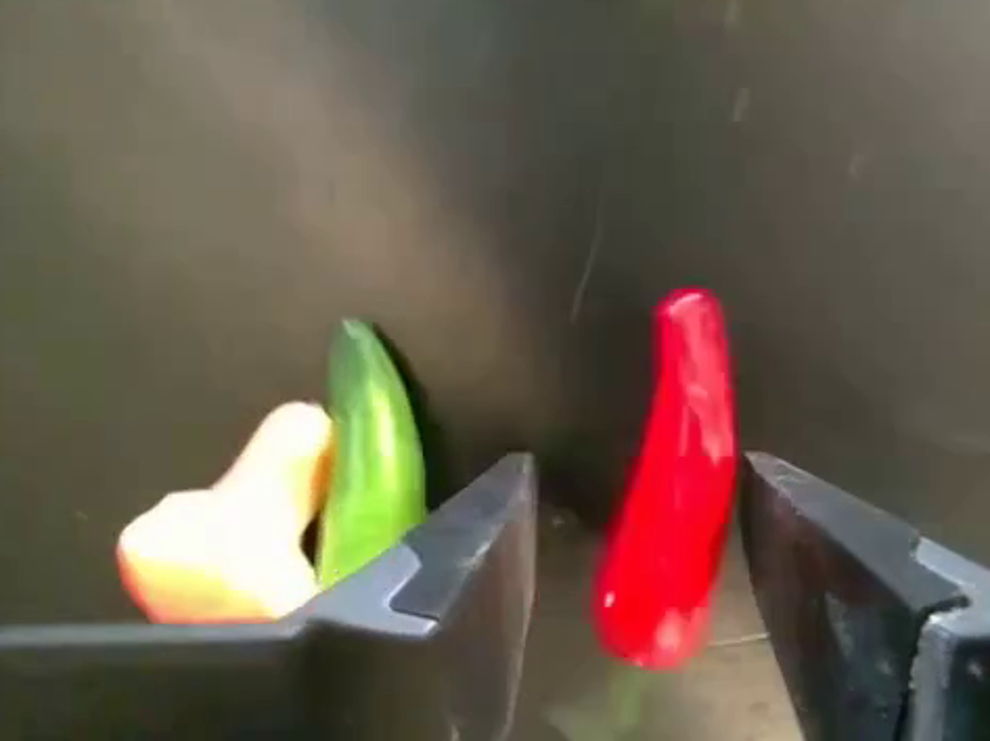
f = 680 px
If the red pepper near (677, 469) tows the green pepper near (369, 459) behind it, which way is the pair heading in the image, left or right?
right
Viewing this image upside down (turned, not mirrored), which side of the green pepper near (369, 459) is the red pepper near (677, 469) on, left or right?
left
